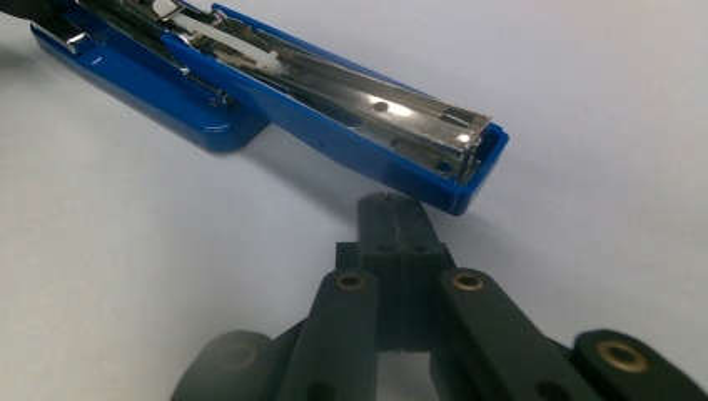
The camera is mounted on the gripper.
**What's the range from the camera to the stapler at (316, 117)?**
about 0.100 meters

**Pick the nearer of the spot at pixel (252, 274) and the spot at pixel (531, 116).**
the spot at pixel (252, 274)

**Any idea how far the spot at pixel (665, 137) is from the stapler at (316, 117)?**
about 0.131 meters

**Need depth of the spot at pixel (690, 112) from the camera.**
about 0.139 meters

